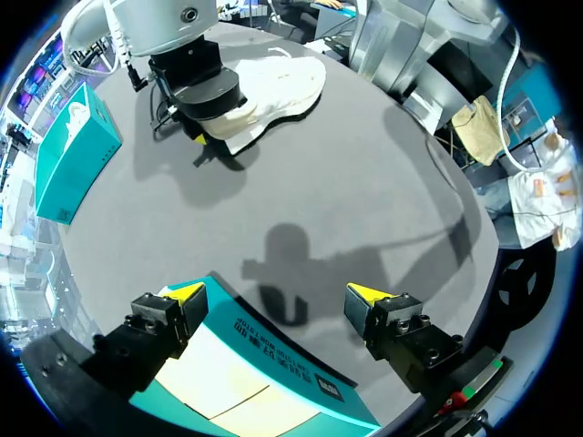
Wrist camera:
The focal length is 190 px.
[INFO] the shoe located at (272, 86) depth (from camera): 12.4 in
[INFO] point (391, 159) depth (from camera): 14.0 in
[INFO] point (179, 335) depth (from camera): 2.6 in
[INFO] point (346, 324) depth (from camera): 11.4 in
